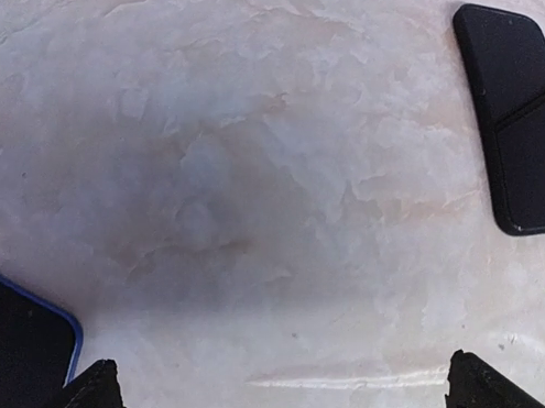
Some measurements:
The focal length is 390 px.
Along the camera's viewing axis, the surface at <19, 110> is 18.1 cm out.
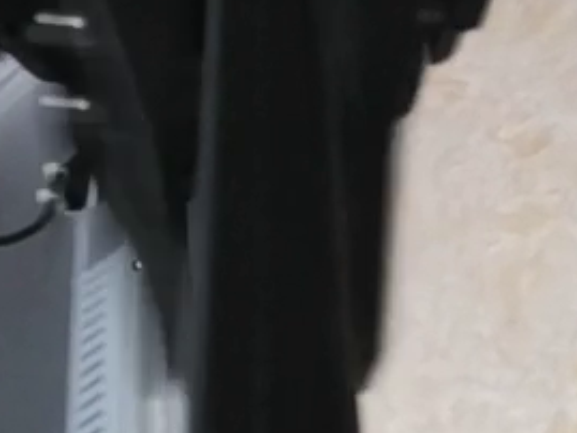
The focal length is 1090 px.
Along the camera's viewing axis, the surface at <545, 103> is 43.6 cm out.
